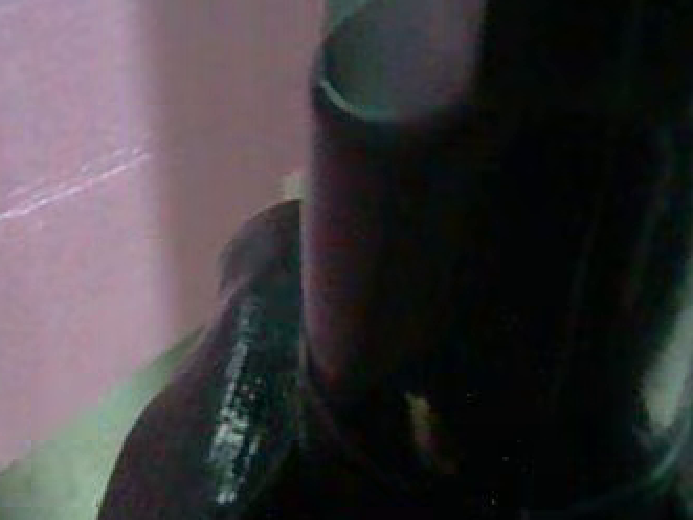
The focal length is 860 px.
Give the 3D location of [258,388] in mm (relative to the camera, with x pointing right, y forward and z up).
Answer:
(-6, 62, -9)

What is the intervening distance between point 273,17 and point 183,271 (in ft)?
0.406

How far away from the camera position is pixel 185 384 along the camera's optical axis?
65 millimetres

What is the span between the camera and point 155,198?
1.192ft

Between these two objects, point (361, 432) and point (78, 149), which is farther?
point (78, 149)

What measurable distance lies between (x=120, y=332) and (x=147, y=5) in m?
0.147

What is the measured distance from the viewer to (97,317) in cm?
36.6

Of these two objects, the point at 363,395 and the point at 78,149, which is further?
the point at 78,149

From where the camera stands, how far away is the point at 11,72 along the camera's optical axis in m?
0.279

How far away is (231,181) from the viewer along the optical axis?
0.401 metres

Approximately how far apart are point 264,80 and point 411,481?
1.145ft

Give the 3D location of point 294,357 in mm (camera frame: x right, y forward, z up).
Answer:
(-4, 65, -7)

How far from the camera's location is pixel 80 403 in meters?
0.384

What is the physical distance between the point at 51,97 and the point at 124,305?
111 millimetres

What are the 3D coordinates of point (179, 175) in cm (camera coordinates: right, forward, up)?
(-7.2, 36.9, 3.6)

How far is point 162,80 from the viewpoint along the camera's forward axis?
33.7 cm

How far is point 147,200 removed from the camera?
360mm

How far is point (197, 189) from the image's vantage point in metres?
0.383
